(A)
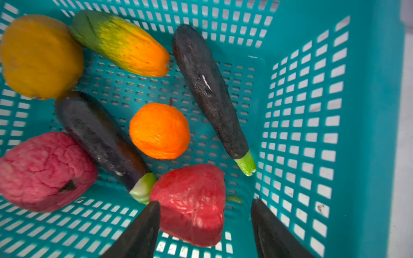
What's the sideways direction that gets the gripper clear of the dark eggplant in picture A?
right
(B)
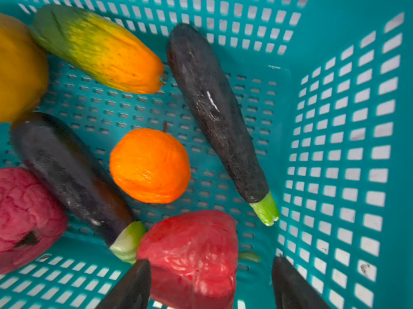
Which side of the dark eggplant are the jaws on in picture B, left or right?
right
